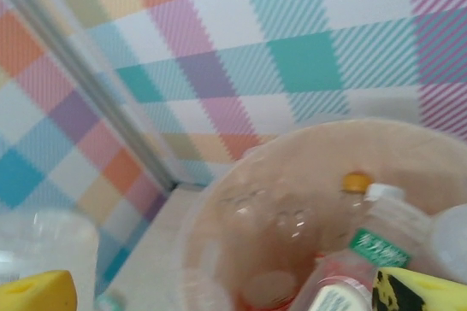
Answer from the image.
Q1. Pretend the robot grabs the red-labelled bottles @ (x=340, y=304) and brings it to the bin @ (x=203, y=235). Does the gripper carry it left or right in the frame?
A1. left

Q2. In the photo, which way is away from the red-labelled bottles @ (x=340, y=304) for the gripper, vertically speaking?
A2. up

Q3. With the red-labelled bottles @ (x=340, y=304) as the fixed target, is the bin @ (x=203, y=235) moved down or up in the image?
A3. down

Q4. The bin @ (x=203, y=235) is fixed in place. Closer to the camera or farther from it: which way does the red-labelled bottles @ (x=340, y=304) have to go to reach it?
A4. farther

